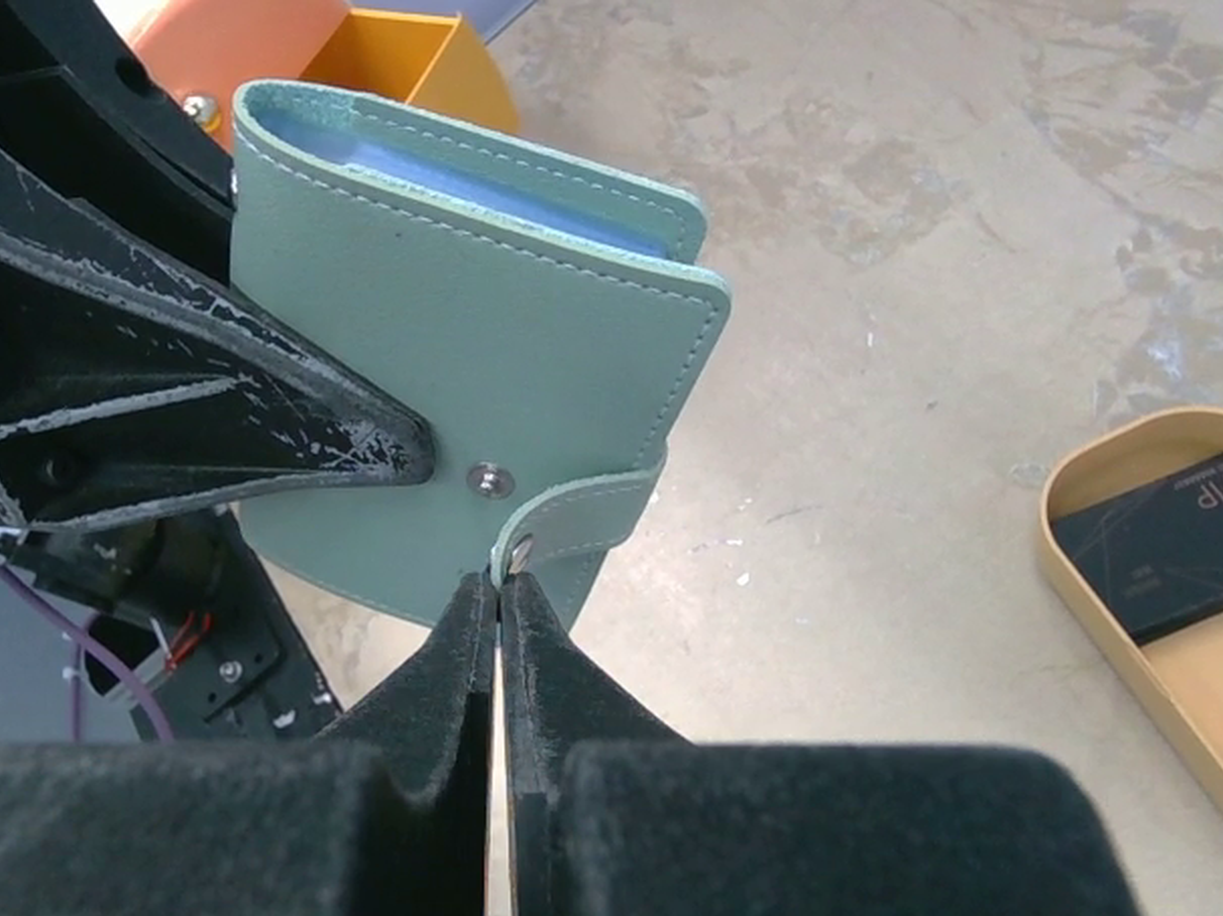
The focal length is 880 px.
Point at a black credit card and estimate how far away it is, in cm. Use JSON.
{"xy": [1195, 543], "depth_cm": 37.6}
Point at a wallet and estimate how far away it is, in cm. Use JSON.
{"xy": [471, 261], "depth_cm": 12.7}
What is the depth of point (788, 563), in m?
0.46
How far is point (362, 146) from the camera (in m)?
0.13
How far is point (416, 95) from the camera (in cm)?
44.7
